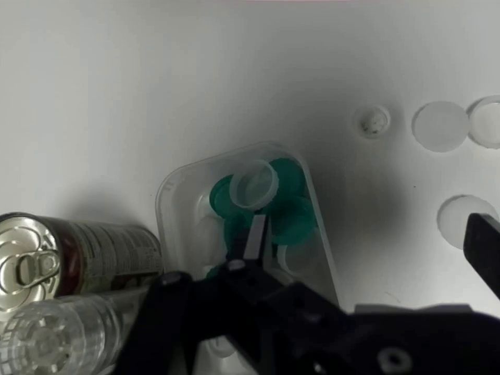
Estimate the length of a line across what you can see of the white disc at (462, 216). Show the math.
Real size ≈ 4.1 cm
Edge pixels: (441, 234), (484, 200)
Apparent size = √((484 − 441)² + (234 − 200)²) = 55 px
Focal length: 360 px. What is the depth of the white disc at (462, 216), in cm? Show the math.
Depth = focal length × real size ÷ apparent size = 360 × 4.1 ÷ 55 = 26.8 cm
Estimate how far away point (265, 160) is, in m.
0.282
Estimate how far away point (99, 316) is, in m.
0.192
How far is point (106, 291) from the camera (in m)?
0.243
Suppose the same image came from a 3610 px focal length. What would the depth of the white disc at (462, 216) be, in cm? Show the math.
Depth = focal length × real size ÷ apparent size = 3610 × 4.1 ÷ 55 = 269.1 cm
